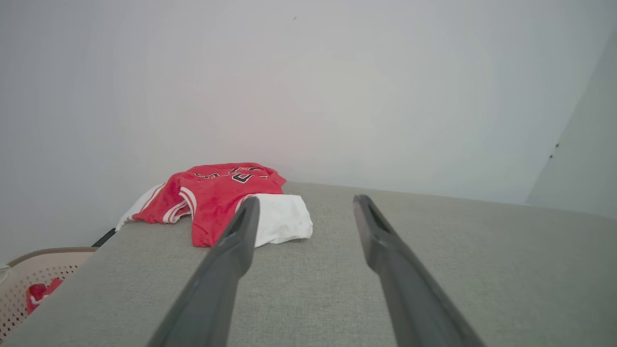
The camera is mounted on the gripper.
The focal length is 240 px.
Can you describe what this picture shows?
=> A robot gripper's two dark fingers reach over a grey surface where a red garment with white trim and a white cloth lie near a pale wall, with part of a light-coloured perforated basket at the lower left.
Which is farther out, the spot at 485,41 or the garment at 217,197?
=> The spot at 485,41 lies farther out.
depth of the spot at 531,301
=> 27.2 cm from the camera.
What's the range from the camera to the spot at 248,129?
=> The spot at 248,129 sits about 64.5 cm away.
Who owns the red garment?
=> The photo doesn't show who owns it, so I can't tell.
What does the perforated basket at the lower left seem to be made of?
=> It seems to be made of plastic.
